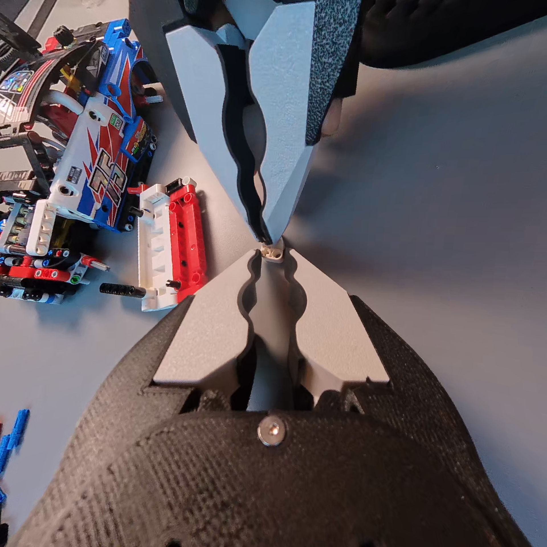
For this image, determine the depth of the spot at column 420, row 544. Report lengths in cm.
3.7 centimeters
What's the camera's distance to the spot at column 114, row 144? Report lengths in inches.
7.2 inches
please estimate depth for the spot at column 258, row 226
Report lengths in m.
0.141 meters
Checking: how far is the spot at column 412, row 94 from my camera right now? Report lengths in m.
0.166 meters
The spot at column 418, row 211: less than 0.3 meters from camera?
yes
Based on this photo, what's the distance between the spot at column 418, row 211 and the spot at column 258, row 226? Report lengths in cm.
10.0 centimeters
